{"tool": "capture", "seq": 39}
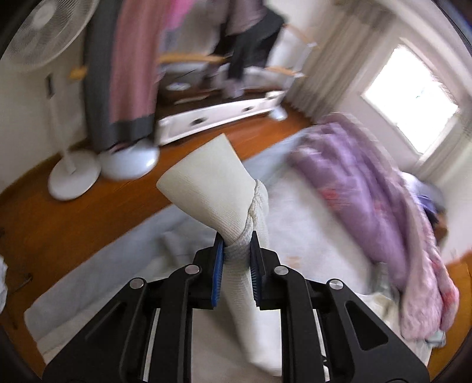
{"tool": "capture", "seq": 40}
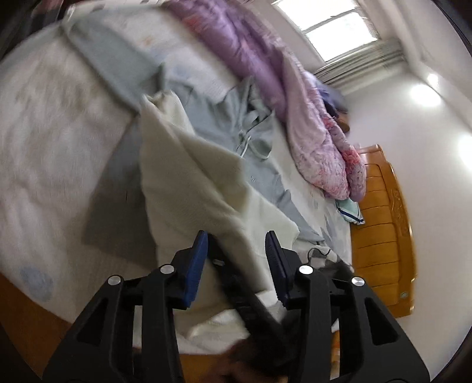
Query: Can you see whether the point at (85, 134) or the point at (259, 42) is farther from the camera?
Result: My answer is the point at (259, 42).
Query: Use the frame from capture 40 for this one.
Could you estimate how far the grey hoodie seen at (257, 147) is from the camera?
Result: Somewhere near 53.6 cm.
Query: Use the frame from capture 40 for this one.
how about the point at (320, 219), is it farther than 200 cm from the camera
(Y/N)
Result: N
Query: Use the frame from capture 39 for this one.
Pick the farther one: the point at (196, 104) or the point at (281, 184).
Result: The point at (196, 104).
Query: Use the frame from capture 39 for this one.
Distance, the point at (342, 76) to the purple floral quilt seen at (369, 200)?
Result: About 236.0 cm.
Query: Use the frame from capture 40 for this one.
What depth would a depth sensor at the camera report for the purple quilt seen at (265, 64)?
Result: About 69.6 cm.
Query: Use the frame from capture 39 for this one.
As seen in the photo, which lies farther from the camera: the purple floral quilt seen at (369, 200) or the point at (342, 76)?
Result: Looks like the point at (342, 76).
